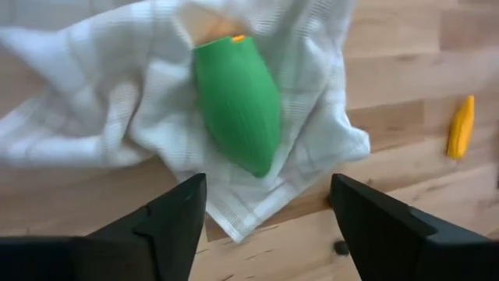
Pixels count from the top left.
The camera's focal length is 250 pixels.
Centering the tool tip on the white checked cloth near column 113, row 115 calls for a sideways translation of 8.6 centimetres left.
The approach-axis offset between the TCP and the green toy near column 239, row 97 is 4.9 centimetres.
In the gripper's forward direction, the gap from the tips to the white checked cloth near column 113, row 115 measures 3.8 centimetres.
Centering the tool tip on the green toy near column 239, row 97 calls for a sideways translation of 1.7 centimetres left.
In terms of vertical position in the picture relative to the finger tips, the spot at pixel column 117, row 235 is further down.
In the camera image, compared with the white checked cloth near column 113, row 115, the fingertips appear lower.
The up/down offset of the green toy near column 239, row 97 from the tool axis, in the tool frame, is 3.0 centimetres up.
